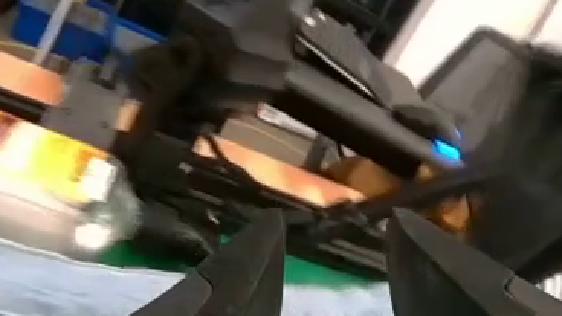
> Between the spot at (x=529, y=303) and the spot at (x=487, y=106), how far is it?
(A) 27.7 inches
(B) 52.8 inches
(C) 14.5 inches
(B)
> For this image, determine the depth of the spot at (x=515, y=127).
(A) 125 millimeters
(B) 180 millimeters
(B)
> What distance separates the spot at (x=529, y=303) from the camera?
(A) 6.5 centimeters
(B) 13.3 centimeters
(A)
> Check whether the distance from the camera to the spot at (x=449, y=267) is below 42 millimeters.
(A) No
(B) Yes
(A)
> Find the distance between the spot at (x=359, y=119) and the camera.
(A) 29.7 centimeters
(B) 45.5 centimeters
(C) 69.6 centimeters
(C)
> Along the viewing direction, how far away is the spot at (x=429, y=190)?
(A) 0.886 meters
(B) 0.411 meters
(B)
